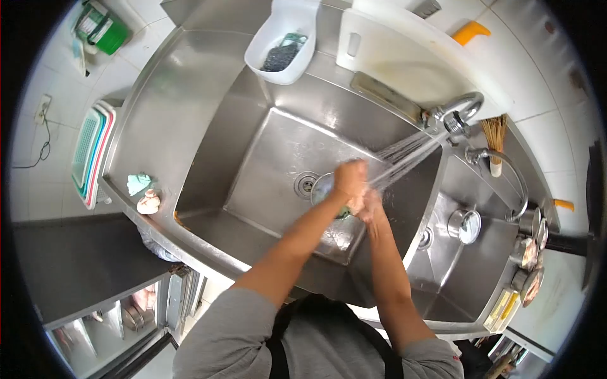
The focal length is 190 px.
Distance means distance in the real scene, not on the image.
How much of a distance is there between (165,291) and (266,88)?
1161 mm

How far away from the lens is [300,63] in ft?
1.197

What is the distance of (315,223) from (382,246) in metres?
0.165

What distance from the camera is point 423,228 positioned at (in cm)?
44.3

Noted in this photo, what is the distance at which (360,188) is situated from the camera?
45.4cm

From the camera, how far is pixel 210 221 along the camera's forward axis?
770 millimetres

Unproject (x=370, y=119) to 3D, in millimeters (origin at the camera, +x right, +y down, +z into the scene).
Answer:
(258, -282, 715)

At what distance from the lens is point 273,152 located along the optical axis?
0.800 meters

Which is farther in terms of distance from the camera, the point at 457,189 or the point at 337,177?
the point at 457,189

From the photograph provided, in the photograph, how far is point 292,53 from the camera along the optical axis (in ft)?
1.238

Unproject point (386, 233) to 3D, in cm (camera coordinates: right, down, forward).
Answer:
(18.3, 9.9, 41.2)

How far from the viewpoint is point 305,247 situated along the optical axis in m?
0.335

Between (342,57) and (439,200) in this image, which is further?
(439,200)

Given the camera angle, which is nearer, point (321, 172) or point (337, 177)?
point (337, 177)

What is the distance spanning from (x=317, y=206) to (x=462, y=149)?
48.4 cm

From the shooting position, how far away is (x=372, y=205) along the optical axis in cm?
43.5

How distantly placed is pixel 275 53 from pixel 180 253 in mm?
549

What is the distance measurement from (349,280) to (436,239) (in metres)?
0.525

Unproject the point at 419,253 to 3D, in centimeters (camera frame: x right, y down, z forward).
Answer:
(57.7, 32.4, 82.9)

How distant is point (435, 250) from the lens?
0.821m

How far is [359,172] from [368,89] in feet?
0.727
